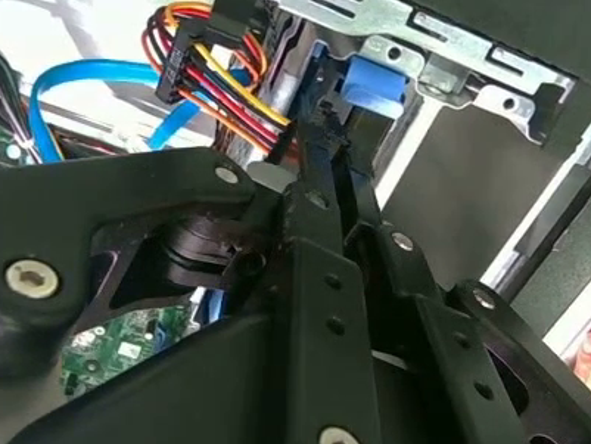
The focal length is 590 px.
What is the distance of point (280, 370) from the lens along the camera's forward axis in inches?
2.93

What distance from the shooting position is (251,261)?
114 mm

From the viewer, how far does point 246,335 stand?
8.4cm

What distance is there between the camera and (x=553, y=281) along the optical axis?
17.4 cm

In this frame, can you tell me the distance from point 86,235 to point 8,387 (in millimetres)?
22

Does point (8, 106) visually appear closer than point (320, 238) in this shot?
No

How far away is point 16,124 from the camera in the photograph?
24.0 cm

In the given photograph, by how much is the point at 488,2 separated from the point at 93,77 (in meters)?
0.12

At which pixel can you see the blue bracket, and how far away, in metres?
[375,84], 0.156 metres

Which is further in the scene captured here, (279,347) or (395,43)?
(395,43)

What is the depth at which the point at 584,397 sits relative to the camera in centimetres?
10.4

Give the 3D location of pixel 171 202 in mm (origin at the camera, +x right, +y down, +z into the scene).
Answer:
(-20, -3, 96)

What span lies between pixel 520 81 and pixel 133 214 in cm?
10.6

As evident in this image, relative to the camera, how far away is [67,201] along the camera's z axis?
0.273ft

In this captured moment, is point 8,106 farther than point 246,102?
Yes

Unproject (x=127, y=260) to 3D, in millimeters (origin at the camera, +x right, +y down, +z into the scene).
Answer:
(-28, 6, 98)

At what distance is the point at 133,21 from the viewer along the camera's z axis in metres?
0.29

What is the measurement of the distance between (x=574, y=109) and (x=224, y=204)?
100 millimetres
